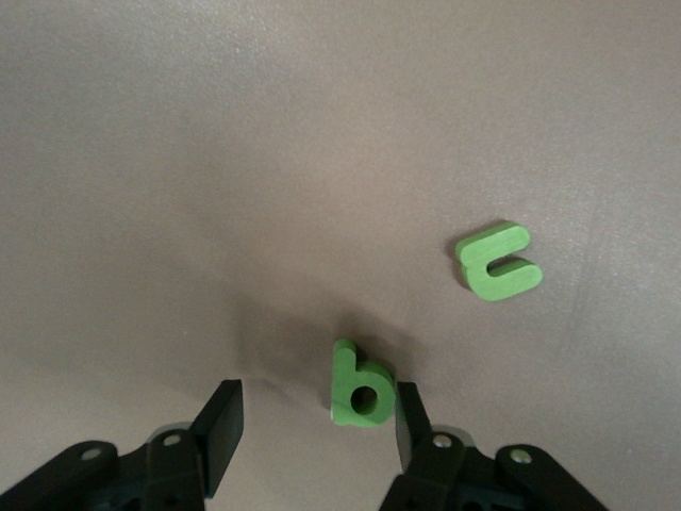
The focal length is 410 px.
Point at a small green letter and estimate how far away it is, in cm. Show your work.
Location: (355, 380)
Opposite edges: (332, 381), (393, 384)
Apparent size = √((393 − 332)² + (384 − 381)²) = 61 px
Actual size ≈ 2.3 cm
Depth = focal length × actual size / apparent size = 410 × 2.3 / 61 = 15.5 cm
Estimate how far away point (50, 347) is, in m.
0.162
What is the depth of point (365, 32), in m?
0.132
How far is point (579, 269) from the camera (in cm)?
14.7
